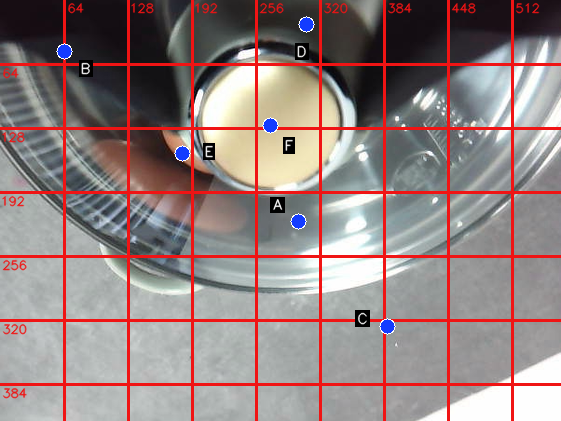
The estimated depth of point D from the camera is 0.11 m.
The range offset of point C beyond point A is 0.22 m.
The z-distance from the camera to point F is 0.11 m.
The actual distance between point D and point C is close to 0.39 m.
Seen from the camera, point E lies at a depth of 0.23 m.
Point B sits 0.08 m from the camera.
